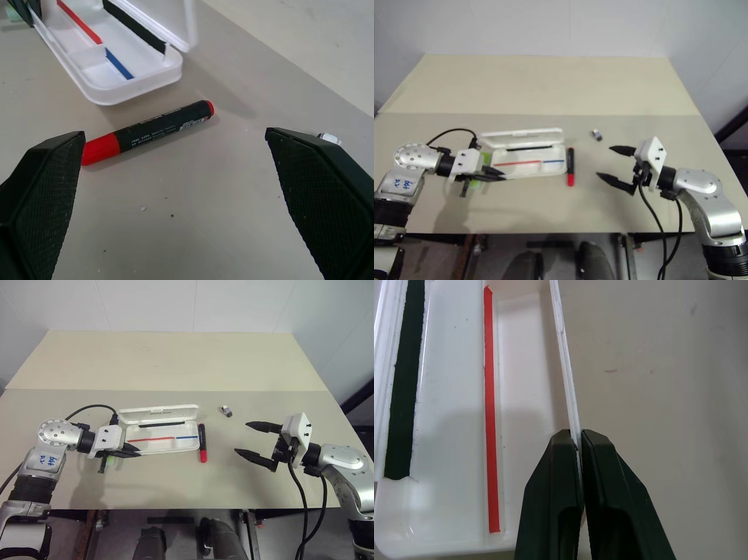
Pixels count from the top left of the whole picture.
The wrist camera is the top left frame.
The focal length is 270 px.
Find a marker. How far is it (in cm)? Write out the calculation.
Location: (148, 132)
Edge pixels: (142, 122), (149, 142)
Size in the image = sqrt((149 - 142)**2 + (142 - 122)**2) = 21 px
Real size ~ 1.7 cm
Depth = focal length * real size / size in the image = 270 * 1.7 / 21 = 21.9 cm
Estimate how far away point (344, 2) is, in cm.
45.3
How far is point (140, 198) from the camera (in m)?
0.191
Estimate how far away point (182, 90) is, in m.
0.270
